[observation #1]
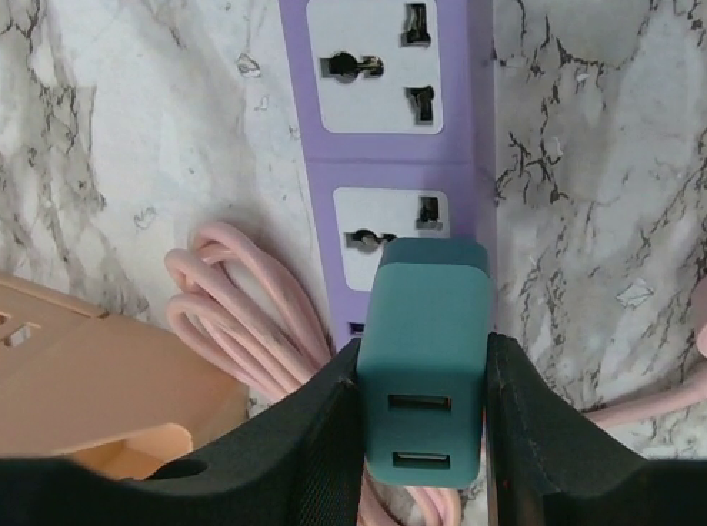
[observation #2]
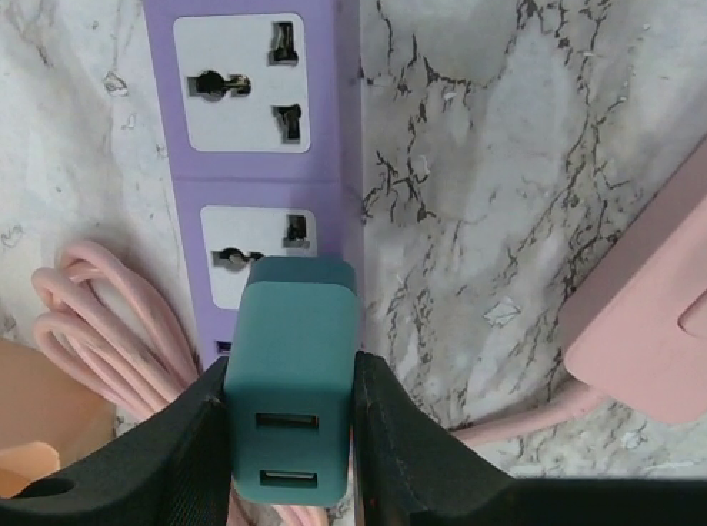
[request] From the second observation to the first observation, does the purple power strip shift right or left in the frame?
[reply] Right
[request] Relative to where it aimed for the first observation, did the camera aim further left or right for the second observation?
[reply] Right
